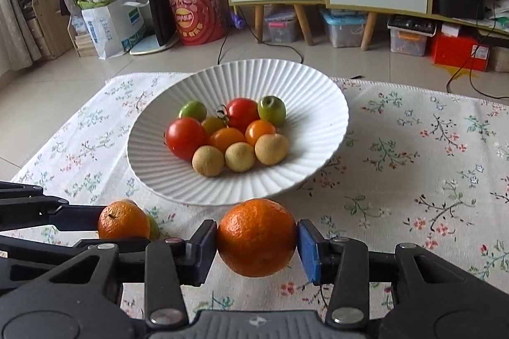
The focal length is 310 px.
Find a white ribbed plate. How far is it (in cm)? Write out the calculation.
Location: (315, 127)
Edge pixels: (128, 156), (347, 108)
Size in the image = sqrt((347 - 128)^2 + (156 - 108)^2) = 224 px
Actual size: about 19.9 cm
Distance from the camera = focal length * actual size / size in the image = 310 * 19.9 / 224 = 27.5 cm
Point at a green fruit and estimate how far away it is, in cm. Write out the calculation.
Location: (271, 108)
Edge pixels: (258, 102), (285, 116)
Size in the image = sqrt((285 - 258)^2 + (116 - 102)^2) = 30 px
Actual size: about 2.8 cm
Distance from the camera = focal length * actual size / size in the image = 310 * 2.8 / 30 = 28.9 cm
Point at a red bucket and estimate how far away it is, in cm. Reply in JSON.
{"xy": [200, 11], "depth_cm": 123.1}
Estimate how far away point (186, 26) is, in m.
1.280
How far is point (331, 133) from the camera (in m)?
0.247
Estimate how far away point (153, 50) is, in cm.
136.1
